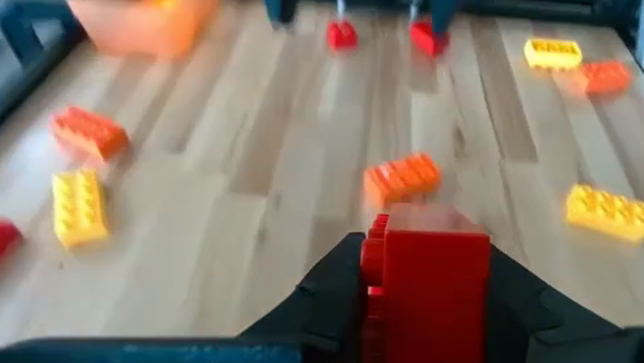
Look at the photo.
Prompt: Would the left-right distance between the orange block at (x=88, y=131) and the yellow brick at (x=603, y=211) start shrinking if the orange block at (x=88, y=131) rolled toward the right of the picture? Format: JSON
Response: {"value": "yes"}

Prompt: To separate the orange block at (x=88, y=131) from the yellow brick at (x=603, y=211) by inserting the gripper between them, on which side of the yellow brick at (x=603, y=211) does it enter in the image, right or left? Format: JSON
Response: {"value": "left"}

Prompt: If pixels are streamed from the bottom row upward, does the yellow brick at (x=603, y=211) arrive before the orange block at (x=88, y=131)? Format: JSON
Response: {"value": "yes"}

